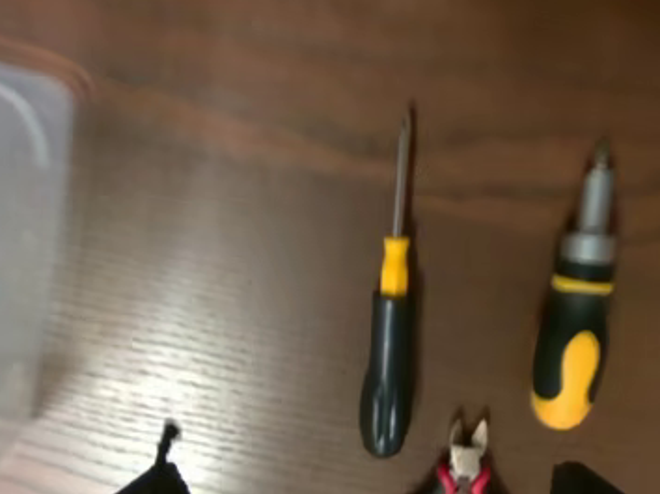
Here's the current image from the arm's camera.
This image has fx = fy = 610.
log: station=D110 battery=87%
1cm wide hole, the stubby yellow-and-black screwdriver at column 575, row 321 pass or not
No.
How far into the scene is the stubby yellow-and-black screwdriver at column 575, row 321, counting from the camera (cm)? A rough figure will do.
About 25cm.
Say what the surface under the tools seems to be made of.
The surface seems to be made of wood, or something with a wood-grain finish.
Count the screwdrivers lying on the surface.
There are two screwdrivers.
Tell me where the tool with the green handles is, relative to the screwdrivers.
Its handles are red, not green; it's at the bottom edge, between them.
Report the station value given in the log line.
The station value in the log line is D110.
